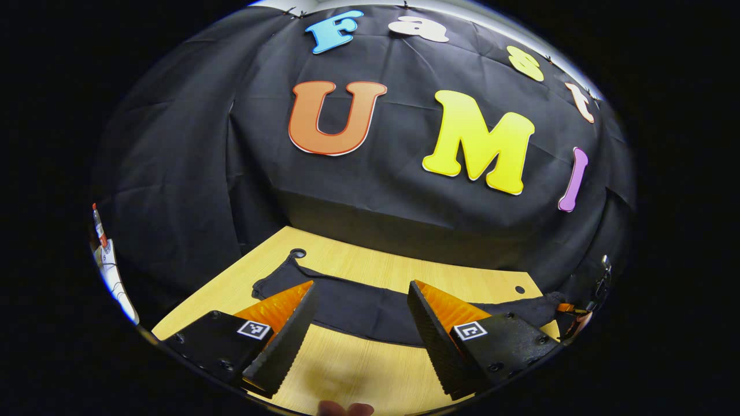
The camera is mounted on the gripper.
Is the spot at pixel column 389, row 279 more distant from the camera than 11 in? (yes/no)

Yes

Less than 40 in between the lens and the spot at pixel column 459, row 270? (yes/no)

Yes

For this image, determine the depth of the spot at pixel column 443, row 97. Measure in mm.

About 413 mm.

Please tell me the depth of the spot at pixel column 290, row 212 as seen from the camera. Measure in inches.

26.1 in or so.

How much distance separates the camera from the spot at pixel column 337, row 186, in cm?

Somewhere near 57.9 cm.

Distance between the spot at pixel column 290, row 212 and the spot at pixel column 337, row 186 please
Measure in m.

Approximately 0.236 m.

